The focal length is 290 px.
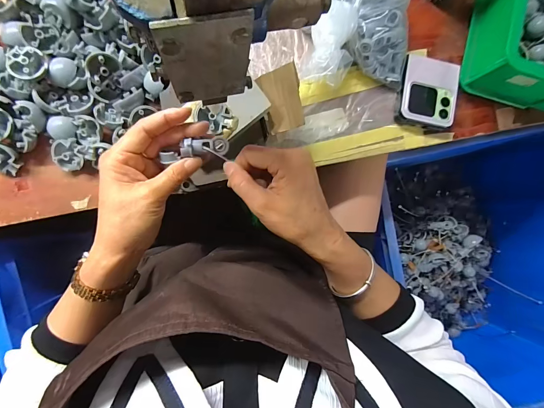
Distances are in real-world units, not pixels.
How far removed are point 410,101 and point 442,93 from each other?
0.165 feet

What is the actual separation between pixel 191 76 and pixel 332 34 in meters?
0.233

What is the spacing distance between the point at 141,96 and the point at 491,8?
0.492 meters

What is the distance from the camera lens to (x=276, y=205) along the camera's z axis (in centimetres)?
24.2

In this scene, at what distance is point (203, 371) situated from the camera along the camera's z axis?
195 millimetres

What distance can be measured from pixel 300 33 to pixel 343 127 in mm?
141

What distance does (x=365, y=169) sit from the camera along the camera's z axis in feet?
1.526

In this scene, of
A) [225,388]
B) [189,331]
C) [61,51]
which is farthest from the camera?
[61,51]

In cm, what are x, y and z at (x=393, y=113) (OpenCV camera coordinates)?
(16.8, -12.5, 41.7)

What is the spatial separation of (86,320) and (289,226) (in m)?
0.205

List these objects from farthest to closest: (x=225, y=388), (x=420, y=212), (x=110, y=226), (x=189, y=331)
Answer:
(x=420, y=212)
(x=110, y=226)
(x=225, y=388)
(x=189, y=331)

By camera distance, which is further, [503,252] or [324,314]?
[503,252]

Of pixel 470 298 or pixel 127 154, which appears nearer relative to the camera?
pixel 127 154

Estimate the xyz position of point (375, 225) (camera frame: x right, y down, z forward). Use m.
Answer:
(0.177, 0.038, 0.511)

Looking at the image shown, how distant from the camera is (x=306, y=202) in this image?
0.246 m

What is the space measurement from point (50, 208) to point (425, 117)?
499 millimetres

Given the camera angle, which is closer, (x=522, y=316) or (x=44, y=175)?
(x=44, y=175)

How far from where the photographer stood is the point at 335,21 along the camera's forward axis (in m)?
0.351

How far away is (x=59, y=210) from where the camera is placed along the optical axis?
33.7cm

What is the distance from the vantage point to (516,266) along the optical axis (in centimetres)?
77.8

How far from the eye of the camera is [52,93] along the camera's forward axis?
323mm

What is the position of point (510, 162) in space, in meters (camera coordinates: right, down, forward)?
(0.577, -0.099, 0.742)

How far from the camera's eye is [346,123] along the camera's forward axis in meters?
0.405
